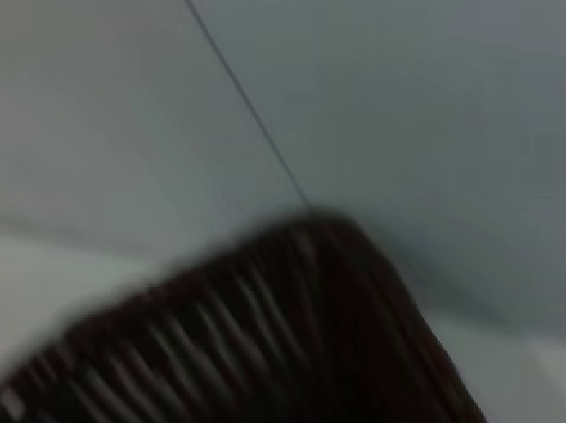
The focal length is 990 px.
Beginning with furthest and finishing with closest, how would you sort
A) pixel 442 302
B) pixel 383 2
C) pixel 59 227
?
pixel 59 227 → pixel 442 302 → pixel 383 2

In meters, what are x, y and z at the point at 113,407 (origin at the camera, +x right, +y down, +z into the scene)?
(-0.089, 0.103, 0.536)

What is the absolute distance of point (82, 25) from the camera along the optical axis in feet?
1.682

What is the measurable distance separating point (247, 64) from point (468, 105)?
0.114 metres

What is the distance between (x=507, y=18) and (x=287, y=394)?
28.1cm

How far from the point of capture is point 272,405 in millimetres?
557

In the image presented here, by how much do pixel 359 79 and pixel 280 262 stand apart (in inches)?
5.41

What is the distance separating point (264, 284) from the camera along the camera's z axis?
52.7 centimetres

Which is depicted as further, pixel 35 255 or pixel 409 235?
pixel 35 255

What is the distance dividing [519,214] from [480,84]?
74 millimetres

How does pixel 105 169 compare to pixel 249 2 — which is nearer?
pixel 249 2

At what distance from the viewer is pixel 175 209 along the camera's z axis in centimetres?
61.4

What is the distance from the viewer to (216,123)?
1.673 feet

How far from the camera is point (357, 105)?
1.419ft

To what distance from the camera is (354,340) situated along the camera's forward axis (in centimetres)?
50.6

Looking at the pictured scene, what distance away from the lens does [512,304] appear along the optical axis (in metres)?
0.486

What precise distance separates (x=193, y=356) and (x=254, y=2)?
20.9 cm

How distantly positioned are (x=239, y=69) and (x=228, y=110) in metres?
0.036

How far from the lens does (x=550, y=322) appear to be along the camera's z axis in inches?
18.87

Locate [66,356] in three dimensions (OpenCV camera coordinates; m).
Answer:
(-0.110, 0.074, 0.517)

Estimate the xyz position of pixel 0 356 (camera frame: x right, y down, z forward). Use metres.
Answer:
(-0.197, 0.101, 0.711)

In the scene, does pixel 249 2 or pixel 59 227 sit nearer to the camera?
pixel 249 2

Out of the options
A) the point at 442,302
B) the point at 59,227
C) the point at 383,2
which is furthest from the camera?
the point at 59,227
